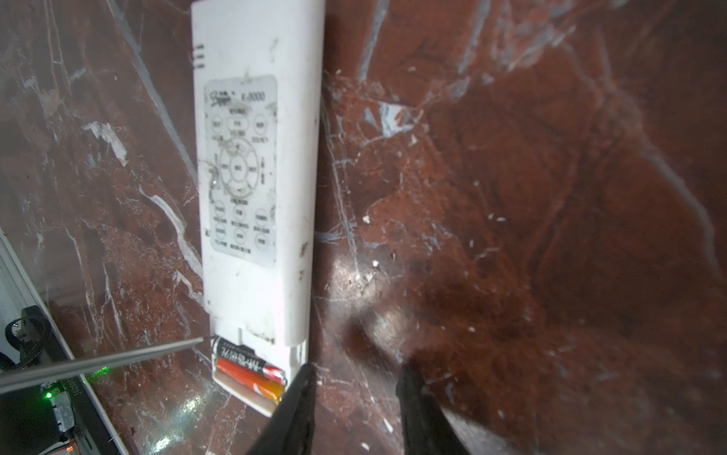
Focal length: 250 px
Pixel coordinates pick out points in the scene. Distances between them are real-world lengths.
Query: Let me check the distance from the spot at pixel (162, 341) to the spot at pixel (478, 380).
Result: About 19.5 centimeters.
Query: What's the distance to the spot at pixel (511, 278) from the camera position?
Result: Maybe 7.6 centimeters.
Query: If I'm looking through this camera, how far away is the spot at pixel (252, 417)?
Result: Depth: 14.3 centimeters.
